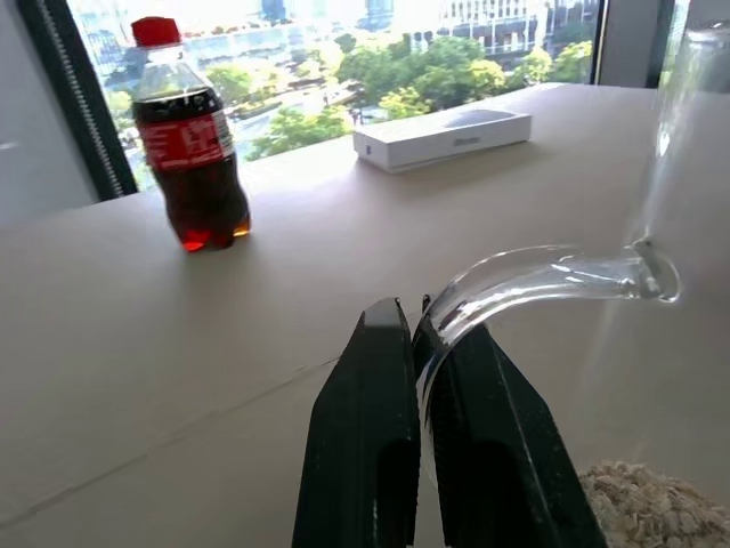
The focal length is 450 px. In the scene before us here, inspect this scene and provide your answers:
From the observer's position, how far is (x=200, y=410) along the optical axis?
190mm

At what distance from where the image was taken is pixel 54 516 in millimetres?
154

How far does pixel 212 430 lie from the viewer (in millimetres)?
180

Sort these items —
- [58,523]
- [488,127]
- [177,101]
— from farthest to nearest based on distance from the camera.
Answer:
[488,127] > [177,101] > [58,523]

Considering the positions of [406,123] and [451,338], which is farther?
[406,123]

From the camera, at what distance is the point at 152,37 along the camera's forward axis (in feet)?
0.93

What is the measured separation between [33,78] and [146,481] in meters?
0.60

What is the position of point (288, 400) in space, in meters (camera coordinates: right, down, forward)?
(-0.034, 0.053, 0.190)

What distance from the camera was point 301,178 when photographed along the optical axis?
0.47m

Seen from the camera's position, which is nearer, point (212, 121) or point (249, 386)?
point (249, 386)

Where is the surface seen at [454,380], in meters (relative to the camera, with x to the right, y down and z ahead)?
(0.013, 0.016, 0.069)

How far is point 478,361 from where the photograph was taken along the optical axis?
0.233 feet

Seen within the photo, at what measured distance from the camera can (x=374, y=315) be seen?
0.277 feet

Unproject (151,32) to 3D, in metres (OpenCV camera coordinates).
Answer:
(-0.139, -0.155, 0.284)

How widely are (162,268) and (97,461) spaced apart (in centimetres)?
17.5

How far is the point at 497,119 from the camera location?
0.48 metres

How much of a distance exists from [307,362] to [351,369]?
14.2 cm

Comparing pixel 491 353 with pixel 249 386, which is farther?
pixel 249 386

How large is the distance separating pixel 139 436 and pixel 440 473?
0.508 feet

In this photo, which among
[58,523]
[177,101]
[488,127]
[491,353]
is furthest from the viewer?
[488,127]

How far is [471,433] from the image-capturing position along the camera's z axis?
0.201ft

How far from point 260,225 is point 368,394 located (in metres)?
0.32

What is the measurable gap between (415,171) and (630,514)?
1.182 ft
